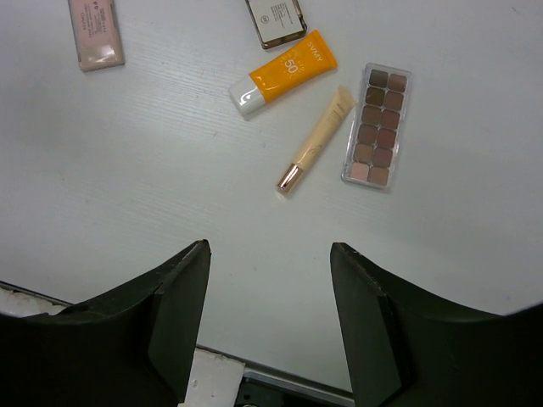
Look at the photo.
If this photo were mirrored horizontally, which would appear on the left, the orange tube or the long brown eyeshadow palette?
The long brown eyeshadow palette.
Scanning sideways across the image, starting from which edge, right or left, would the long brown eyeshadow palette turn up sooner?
Right.
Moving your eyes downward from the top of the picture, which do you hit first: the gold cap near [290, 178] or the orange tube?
The orange tube.
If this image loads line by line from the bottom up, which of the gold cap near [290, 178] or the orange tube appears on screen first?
The gold cap.
